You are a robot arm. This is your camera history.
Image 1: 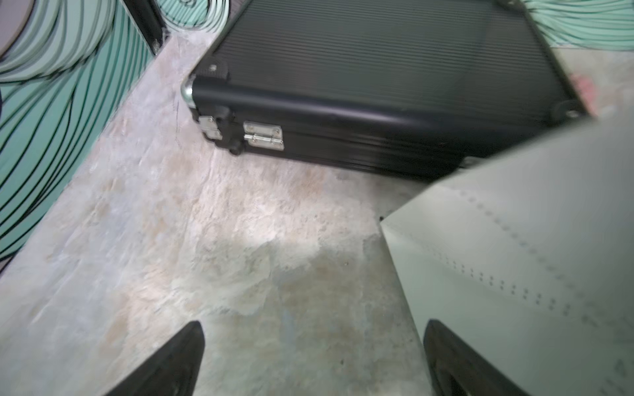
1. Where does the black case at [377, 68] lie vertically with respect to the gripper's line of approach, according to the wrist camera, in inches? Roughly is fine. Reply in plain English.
4 in up in the tool frame.
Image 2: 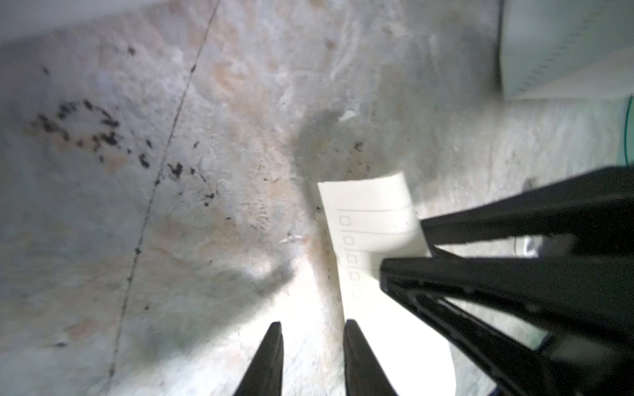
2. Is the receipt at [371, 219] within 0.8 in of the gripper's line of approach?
No.
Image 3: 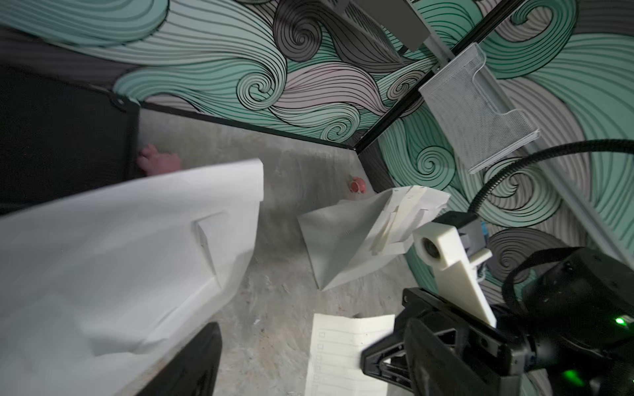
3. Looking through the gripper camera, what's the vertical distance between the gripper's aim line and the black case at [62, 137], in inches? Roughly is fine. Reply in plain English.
1 in up in the tool frame.
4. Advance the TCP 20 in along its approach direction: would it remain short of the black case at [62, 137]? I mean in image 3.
No.
